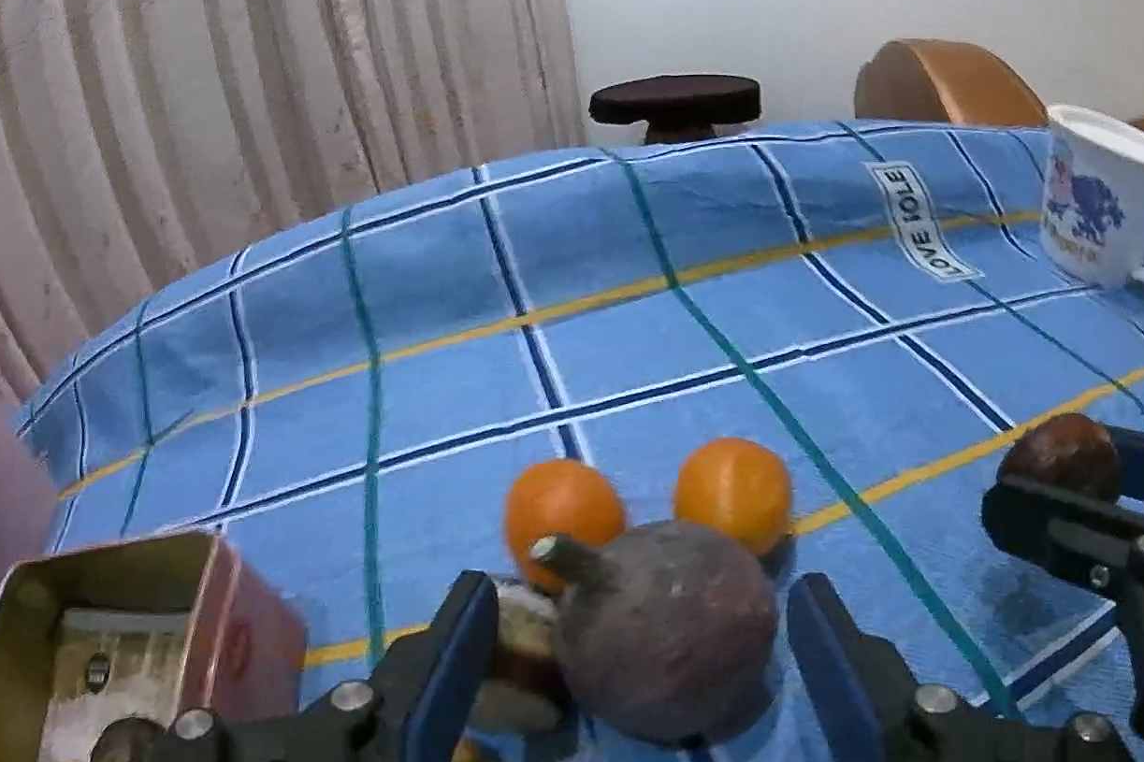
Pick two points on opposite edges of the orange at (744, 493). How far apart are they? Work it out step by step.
Physical span ≈ 3.3 cm
Edges: (683, 465), (790, 514)
Span in the image = √((790 − 683)² + (514 − 465)²) = 118 px
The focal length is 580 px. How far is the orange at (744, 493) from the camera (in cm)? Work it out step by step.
Depth = focal length × physical span / span in the image = 580 × 3.3 / 118 = 16.2 cm
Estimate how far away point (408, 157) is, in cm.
132.8
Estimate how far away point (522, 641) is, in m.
0.120
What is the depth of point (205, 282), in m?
0.264
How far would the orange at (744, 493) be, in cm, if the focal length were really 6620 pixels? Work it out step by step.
Depth = focal length × physical span / span in the image = 6620 × 3.3 / 118 = 185.1 cm
